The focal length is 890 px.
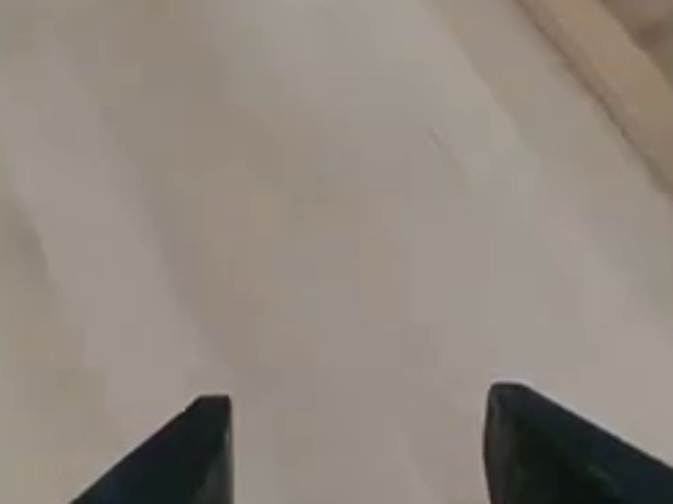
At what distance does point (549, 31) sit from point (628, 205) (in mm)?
76

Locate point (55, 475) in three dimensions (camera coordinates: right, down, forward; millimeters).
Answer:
(-108, 85, 326)

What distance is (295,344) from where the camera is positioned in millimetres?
327

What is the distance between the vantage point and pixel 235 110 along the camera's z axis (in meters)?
0.367

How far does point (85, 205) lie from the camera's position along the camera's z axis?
364 mm

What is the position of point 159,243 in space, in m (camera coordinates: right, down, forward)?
(-0.072, -0.003, 0.352)

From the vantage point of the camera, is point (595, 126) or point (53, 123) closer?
point (595, 126)

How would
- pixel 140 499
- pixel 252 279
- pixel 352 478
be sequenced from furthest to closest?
pixel 252 279, pixel 352 478, pixel 140 499

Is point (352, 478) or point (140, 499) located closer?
point (140, 499)

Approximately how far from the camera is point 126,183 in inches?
14.33

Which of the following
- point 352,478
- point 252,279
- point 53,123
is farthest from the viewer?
point 53,123

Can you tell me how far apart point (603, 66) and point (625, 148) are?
3.1 cm

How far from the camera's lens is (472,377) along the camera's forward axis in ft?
1.023

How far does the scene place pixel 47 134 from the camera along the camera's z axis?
38.0 cm

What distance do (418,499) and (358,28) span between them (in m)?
0.191

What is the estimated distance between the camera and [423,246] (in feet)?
1.089

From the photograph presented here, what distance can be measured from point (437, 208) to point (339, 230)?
0.124 ft

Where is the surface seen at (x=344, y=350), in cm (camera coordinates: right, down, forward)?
(0.2, 3.6, 32.3)

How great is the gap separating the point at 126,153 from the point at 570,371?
7.80 inches

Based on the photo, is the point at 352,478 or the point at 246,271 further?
the point at 246,271

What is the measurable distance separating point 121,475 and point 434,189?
0.270 meters

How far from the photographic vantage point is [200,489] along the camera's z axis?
3.02 inches

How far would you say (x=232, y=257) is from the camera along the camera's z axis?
0.344 m
